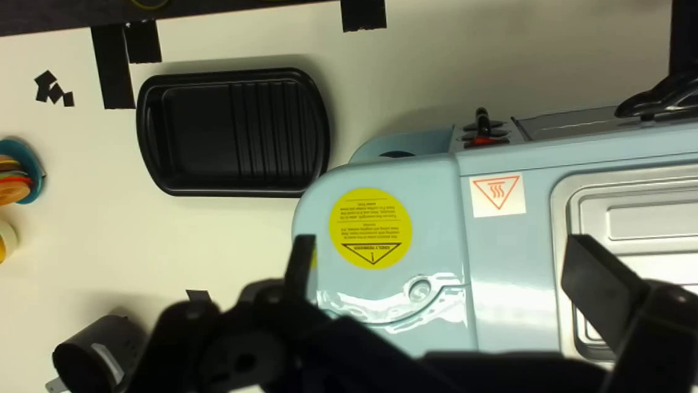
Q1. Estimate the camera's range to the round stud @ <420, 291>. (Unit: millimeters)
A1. 351 mm.

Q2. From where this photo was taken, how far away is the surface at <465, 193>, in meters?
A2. 0.327 m.

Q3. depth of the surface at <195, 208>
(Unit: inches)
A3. 25.0 in.

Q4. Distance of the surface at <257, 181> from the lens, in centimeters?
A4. 58.7 cm.

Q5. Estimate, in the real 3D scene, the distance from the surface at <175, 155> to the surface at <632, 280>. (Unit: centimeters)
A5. 58.9 cm.

